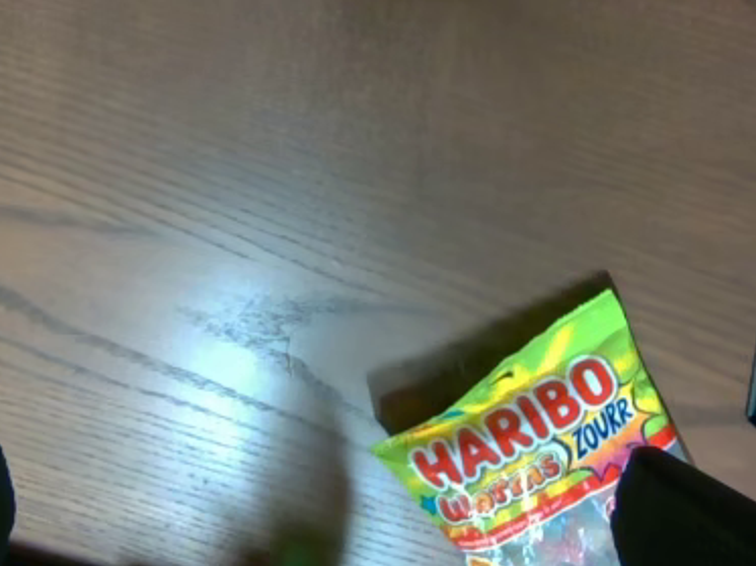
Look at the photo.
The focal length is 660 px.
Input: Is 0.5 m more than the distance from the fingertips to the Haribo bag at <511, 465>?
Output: Yes.
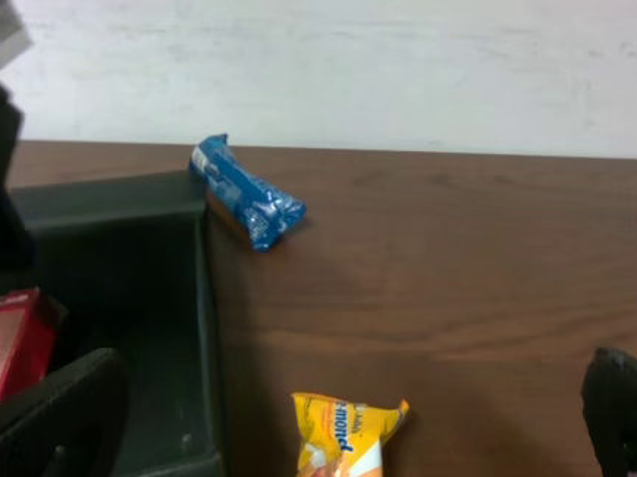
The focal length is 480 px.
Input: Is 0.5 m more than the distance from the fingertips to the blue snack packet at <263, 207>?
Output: Yes.
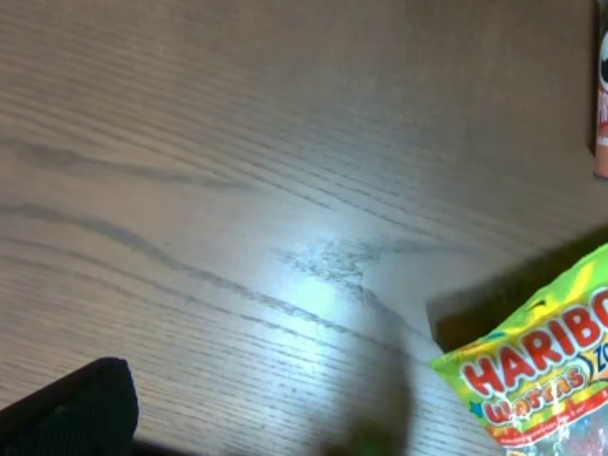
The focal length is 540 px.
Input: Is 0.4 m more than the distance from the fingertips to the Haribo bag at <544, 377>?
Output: Yes.
